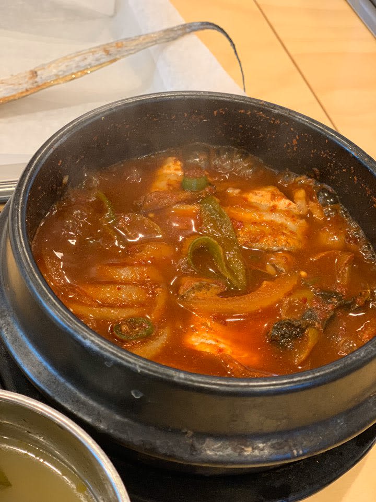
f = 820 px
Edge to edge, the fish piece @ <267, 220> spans 0.030 m.
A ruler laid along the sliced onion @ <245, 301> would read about 0.048 m.
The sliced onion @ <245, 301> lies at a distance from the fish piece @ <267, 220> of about 0.055 m.
